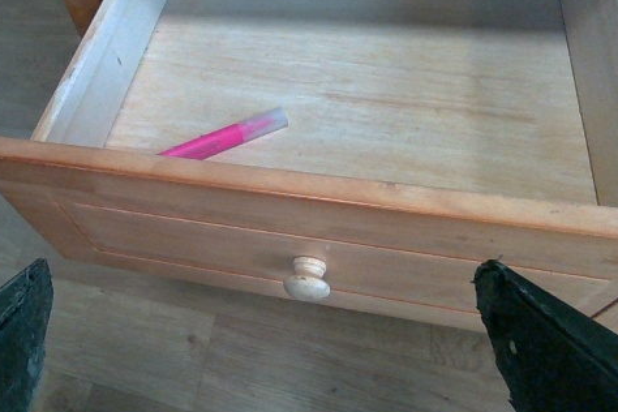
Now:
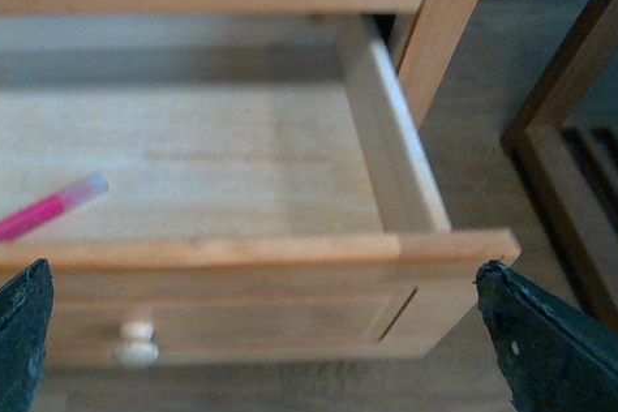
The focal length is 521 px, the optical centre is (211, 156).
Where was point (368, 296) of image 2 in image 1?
[581, 275]
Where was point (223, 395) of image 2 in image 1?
[366, 348]
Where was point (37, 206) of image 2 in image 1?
[218, 133]
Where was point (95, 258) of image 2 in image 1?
[288, 187]
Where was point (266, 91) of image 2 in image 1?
[468, 39]
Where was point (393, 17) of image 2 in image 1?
out of view
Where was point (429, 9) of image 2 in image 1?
out of view
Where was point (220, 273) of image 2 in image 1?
[415, 221]
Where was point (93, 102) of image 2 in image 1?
[278, 36]
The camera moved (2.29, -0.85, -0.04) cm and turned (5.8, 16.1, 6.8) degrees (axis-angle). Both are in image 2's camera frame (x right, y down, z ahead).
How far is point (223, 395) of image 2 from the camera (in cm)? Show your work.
Match in image 1: (366, 348)
Lens distortion: small
Without the rotation = (366, 348) rotated by (-5.8, -16.1, -6.8) degrees = (243, 388)
Parallax in x = 243 − 223 = 20 px
Pixels from centre = 243 − 211 = 32 px
Depth = (focal length × move right − pixels from centre × move ahead) / parallax = (521 × 2.29 − 32 × (-0.04)) / 20 = (1193.09 − (-1.28)) / 20 = 1194.37 / 20 = 59.7 cm
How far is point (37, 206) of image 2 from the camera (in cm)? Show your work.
Match in image 1: (218, 133)
Lens distortion: small
Without the rotation = (218, 133) rotated by (-5.8, -16.1, -6.8) degrees = (69, 194)
Parallax in x = 69 − 37 = 32 px
Pixels from centre = 69 − 211 = -142 px
Depth = (focal length × move right − pixels from centre × move ahead) / parallax = (521 × 2.29 − (-142) × (-0.04)) / 32 = (1193.09 − 5.68) / 32 = 1187.41 / 32 = 37.1 cm
